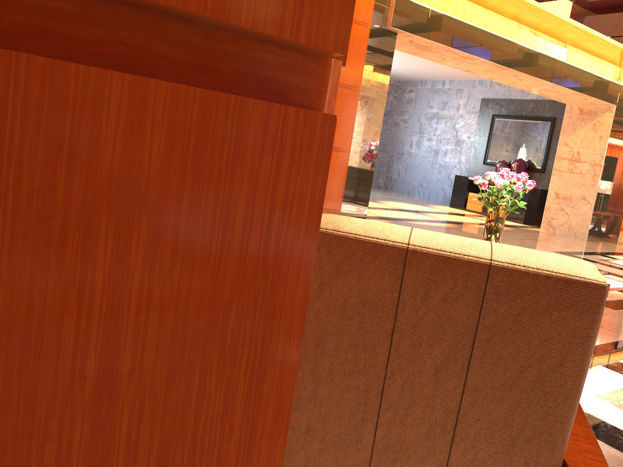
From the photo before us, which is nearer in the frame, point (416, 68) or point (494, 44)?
point (494, 44)

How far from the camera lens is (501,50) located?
8320 mm

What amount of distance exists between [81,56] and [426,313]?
0.78m

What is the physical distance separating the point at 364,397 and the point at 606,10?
7466mm

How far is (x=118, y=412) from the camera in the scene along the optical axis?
40cm

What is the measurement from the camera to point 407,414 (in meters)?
1.04

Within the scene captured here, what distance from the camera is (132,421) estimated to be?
41cm

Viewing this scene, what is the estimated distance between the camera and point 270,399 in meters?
0.48

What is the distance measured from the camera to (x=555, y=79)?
30.4ft

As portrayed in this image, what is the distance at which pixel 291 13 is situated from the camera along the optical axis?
0.42m

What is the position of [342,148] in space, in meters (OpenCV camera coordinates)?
(0.40, -0.83, 6.98)

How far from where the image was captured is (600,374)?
323 centimetres

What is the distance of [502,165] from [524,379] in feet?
43.0

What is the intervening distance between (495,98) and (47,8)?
14899mm

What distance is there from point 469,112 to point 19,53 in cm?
1537

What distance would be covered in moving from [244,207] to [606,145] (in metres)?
11.9

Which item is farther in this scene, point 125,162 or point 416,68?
point 416,68

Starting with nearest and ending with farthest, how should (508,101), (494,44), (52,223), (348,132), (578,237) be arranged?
1. (52,223)
2. (348,132)
3. (494,44)
4. (578,237)
5. (508,101)

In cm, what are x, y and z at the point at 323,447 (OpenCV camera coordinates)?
(3, 49, 111)

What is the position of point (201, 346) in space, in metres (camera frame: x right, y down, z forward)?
(-0.09, 0.11, 0.43)

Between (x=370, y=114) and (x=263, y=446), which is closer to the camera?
(x=263, y=446)

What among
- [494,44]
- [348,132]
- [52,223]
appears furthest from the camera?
[494,44]

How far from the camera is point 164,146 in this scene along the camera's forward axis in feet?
1.25
